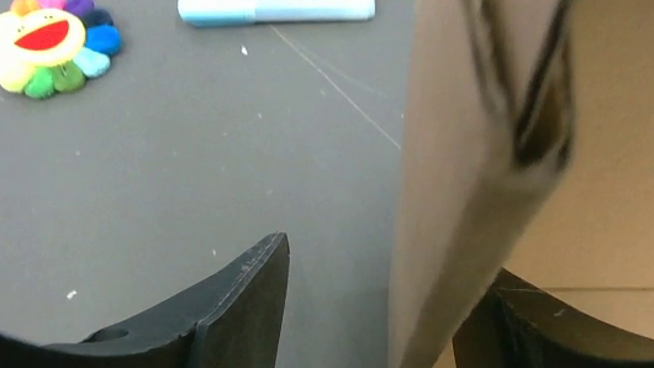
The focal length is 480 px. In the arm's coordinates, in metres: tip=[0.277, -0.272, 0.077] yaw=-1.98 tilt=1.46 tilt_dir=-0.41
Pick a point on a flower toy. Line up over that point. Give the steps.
Flower toy: pixel (53, 40)
Where the gripper would land: (363, 314)
Error right in the picture ≈ -0.176 m
Error up in the picture ≈ 0.147 m
Picture right, in the arm's axes = (cos(yaw), sin(yaw)) = (cos(-1.98), sin(-1.98)) = (-0.398, -0.917)
Picture up, in the arm's axes = (-sin(yaw), cos(yaw)) = (0.917, -0.398)
Move = error right · picture right + error up · picture up = -0.176 · (-0.398, -0.917) + 0.147 · (0.917, -0.398) = (0.205, 0.103) m
Target = tip + move = (0.277, -0.272) + (0.205, 0.103) = (0.482, -0.169) m
Length of the move = √(0.205² + 0.103²) = 0.229 m
Lined up already (within 0.02 m)? 0.229 ≥ 0.02, so no
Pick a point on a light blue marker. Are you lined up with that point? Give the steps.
Light blue marker: pixel (215, 5)
Where the gripper would land: (363, 314)
Error right in the picture ≈ -0.089 m
Error up in the picture ≈ 0.178 m
Picture right, in the arm's axes = (cos(yaw), sin(yaw)) = (cos(-1.98), sin(-1.98)) = (-0.398, -0.917)
Picture up, in the arm's axes = (-sin(yaw), cos(yaw)) = (0.917, -0.398)
Move = error right · picture right + error up · picture up = -0.089 · (-0.398, -0.917) + 0.178 · (0.917, -0.398) = (0.199, 0.011) m
Target = tip + move = (0.277, -0.272) + (0.199, 0.011) = (0.476, -0.261) m
Length of the move = √(0.199² + 0.011²) = 0.199 m
Lined up (within 0.02 m)? 0.199 ≥ 0.02, so no
